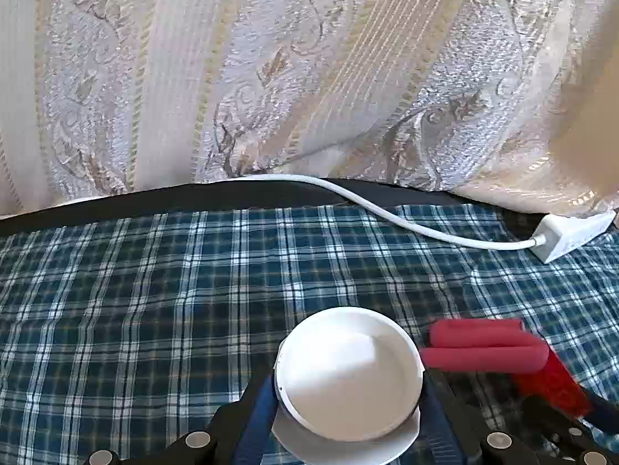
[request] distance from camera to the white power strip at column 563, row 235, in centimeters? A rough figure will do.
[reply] about 28 cm
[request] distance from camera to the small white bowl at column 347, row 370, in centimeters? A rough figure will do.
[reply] about 12 cm
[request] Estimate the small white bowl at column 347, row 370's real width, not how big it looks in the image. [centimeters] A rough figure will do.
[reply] about 5 cm
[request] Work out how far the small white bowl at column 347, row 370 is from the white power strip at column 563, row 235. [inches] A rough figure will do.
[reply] about 11 in
